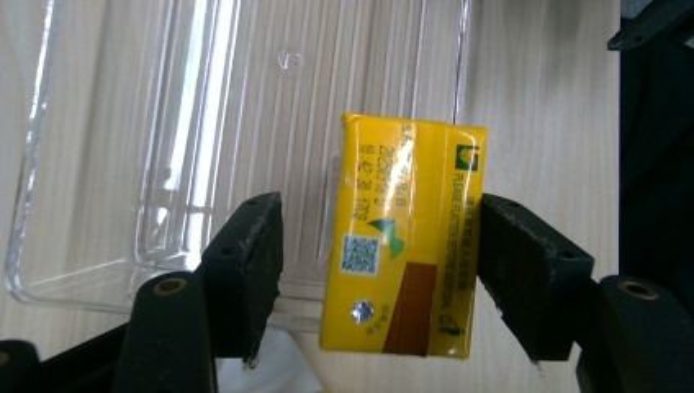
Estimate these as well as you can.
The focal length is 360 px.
Query: Tell me how long the yellow carton at pixel (403, 257) is, end to end. In millimetres, please. Return JSON.
Result: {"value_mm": 62}
Query: To pick up the yellow carton at pixel (403, 257), how wide is it across, in millimetres? Return JSON.
Result: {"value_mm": 36}
